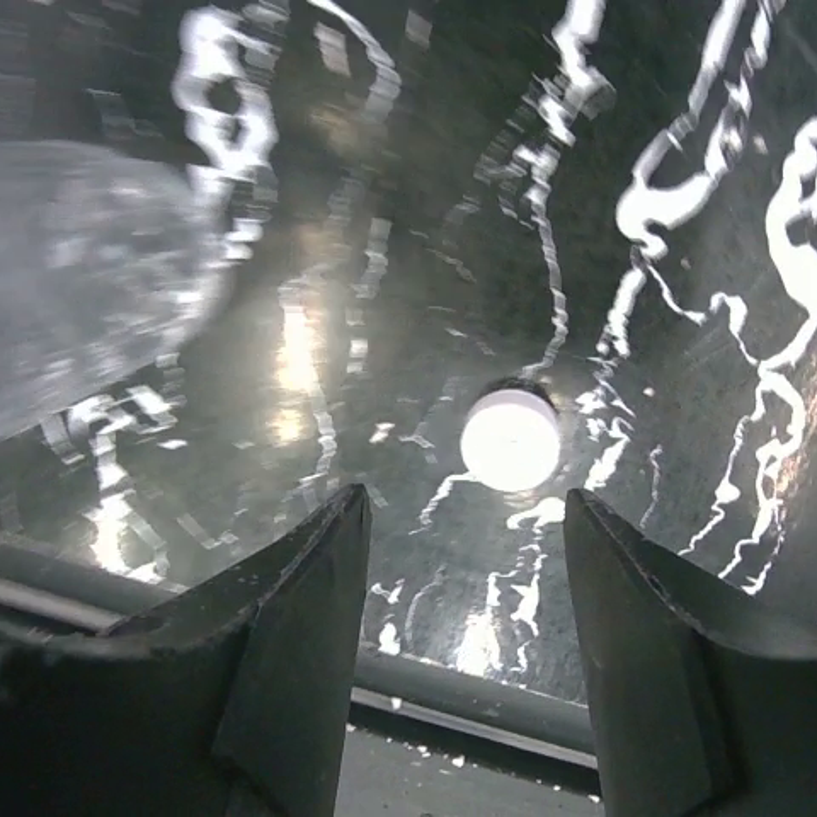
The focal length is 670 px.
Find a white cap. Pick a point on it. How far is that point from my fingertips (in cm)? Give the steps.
Where the fingertips would meet: at (461, 502), depth ≈ 14.9 cm
White cap: at (509, 443), depth ≈ 20.8 cm
Forward = object depth - fingertip depth = 20.8 - 14.9 = 5.9 cm
Right of the fingertips ≈ 1.4 cm
Down from the fingertips ≈ -1.1 cm
Distance = √(forward² + right² + down²) = √(5.9² + 1.4² + (-1.1)²) = 6.2 cm
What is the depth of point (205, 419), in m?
0.232
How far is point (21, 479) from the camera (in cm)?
25.3
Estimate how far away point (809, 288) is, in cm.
18.8
